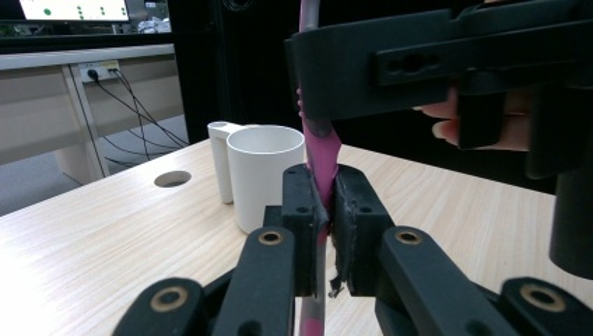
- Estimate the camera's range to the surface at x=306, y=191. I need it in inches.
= 3.5
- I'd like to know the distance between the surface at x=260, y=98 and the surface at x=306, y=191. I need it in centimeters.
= 123.9
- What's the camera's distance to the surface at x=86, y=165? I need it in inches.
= 59.8
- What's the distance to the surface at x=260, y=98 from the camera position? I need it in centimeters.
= 128.2
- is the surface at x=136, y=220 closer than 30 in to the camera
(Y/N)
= Y.
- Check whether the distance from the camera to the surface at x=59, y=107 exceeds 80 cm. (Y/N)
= Y.
